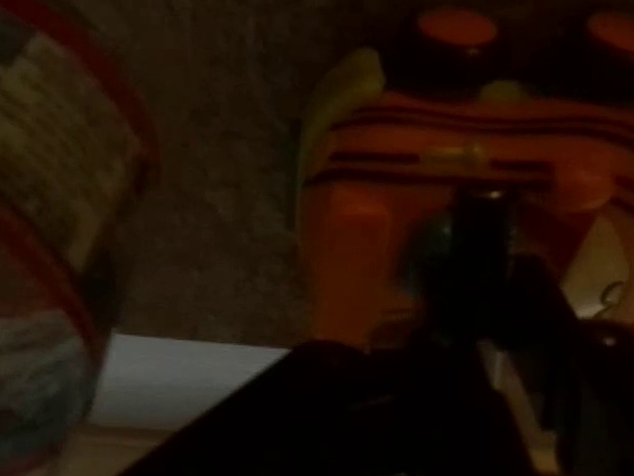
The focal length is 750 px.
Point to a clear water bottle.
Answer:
[49,134]

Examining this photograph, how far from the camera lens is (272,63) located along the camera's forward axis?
0.696 feet

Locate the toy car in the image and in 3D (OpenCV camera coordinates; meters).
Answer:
(395, 134), at (0.019, -0.025, 0.180)

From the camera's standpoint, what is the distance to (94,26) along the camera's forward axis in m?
0.10

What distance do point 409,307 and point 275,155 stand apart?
6.9cm

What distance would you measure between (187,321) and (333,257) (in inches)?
4.56

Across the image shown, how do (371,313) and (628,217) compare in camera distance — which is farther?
(371,313)

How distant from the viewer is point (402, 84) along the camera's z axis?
0.19 meters

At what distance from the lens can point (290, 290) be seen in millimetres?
273

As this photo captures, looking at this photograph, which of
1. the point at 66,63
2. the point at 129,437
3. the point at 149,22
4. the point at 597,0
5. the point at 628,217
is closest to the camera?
the point at 66,63

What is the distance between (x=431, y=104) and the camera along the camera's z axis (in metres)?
0.18

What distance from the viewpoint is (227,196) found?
0.24 meters

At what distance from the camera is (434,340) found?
0.13 metres

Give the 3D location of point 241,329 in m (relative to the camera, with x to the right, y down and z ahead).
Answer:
(-0.028, 0.035, 0.289)

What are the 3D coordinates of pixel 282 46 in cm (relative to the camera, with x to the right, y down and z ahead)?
(-0.9, -5.4, 20.9)

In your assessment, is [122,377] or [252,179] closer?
[252,179]

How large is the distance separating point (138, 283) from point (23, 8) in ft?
0.60

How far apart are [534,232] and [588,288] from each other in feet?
0.06

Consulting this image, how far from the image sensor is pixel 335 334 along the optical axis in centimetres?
20.3
